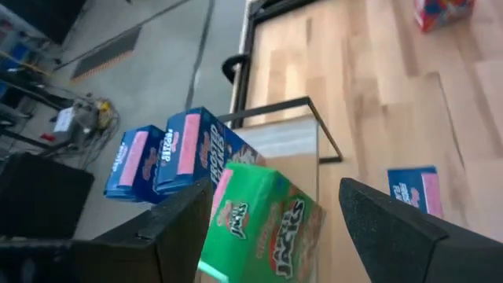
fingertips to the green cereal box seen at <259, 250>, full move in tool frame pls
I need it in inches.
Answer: Using the gripper's own axes, the move from the fingertips to the green cereal box seen at <259, 250> is 0.3 inches left, 2.5 inches down and 1.2 inches forward.
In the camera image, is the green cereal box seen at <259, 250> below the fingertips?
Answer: Yes.
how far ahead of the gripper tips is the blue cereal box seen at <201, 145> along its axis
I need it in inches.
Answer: Approximately 4.0 inches.
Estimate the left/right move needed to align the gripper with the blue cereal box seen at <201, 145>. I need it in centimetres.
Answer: Roughly 5.3 centimetres left for the blue cereal box seen at <201, 145>.
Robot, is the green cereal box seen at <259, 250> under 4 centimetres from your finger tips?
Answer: no
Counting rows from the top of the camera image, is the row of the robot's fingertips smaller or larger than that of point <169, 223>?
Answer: The row number is smaller for the robot's fingertips.
